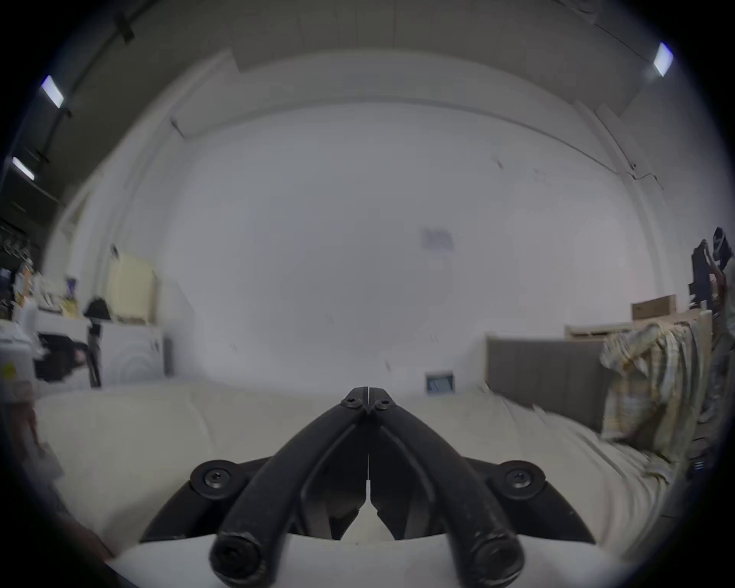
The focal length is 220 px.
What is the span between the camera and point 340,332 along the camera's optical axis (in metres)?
1.22

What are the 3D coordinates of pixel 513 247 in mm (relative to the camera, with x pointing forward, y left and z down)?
(1367, -1096, -354)

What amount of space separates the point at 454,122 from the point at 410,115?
461 mm

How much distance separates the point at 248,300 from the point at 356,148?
1406 mm

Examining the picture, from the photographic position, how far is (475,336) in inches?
48.79

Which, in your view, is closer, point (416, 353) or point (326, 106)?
point (416, 353)

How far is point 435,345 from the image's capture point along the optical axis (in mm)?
1225

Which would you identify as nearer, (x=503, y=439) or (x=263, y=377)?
(x=503, y=439)

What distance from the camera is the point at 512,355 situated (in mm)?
812

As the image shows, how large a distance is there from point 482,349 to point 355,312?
82.8cm

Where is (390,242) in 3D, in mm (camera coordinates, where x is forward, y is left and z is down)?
(1339, -144, -324)

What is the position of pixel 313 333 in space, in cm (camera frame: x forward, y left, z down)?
(121.9, 31.2, 22.4)

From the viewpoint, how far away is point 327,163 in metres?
1.46

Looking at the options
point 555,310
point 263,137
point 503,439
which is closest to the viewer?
point 503,439

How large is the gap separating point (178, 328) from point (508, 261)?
245.0 centimetres

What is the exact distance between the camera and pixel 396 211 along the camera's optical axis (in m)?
1.39

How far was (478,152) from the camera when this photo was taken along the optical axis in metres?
1.55

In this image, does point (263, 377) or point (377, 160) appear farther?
point (377, 160)

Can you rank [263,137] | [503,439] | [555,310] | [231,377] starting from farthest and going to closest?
1. [263,137]
2. [555,310]
3. [231,377]
4. [503,439]

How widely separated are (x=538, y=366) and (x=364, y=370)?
34.79 inches

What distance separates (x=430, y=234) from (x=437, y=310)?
0.50 meters

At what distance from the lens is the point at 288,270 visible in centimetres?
128.9

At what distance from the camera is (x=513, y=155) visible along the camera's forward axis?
5.189 ft
